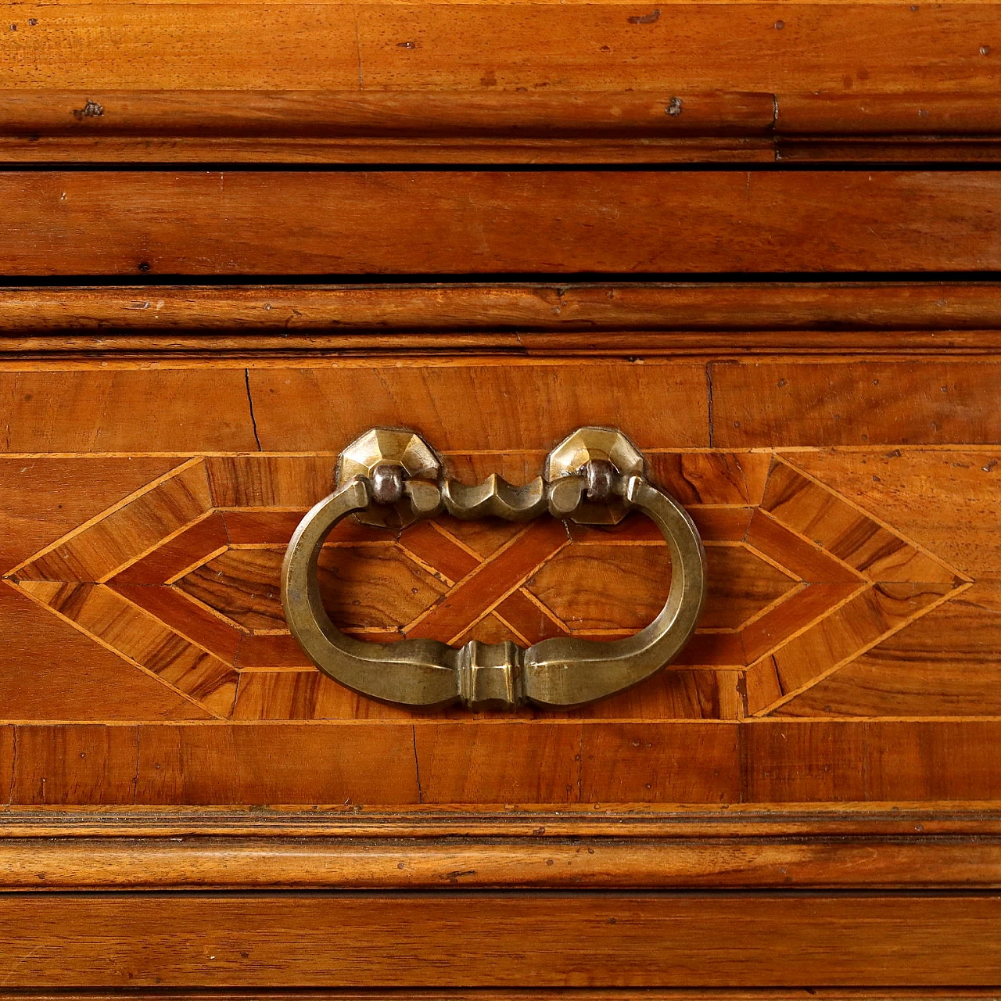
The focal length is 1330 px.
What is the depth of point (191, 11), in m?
0.339
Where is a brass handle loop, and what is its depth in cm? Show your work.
Pixel: (492, 668)
Opposite edges: (281, 578), (705, 572)
Span in pixels = √((705 - 281)² + (578 - 572)²) = 424 px
Actual span ≈ 11.0 cm
Depth = focal length × actual span / span in pixels = 1330 × 11.0 / 424 = 34.5 cm
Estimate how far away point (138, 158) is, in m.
0.342
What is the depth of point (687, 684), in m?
0.364
